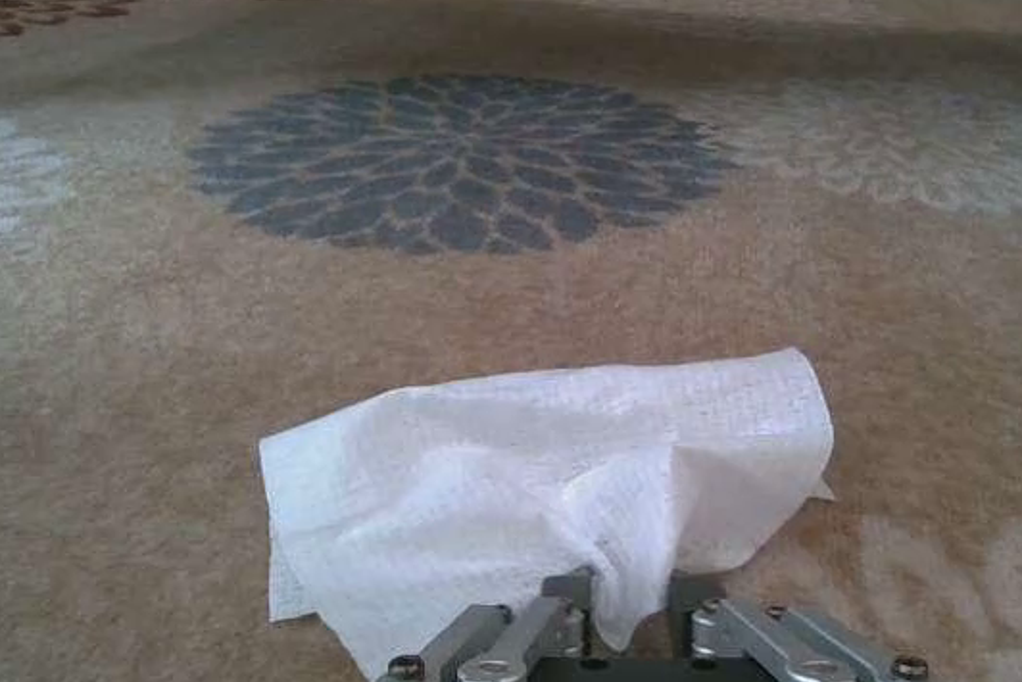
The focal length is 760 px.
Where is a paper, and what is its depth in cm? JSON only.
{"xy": [425, 502], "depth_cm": 22.4}
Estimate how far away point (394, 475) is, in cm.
23.7
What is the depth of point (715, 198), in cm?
47.2
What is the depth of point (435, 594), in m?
0.205
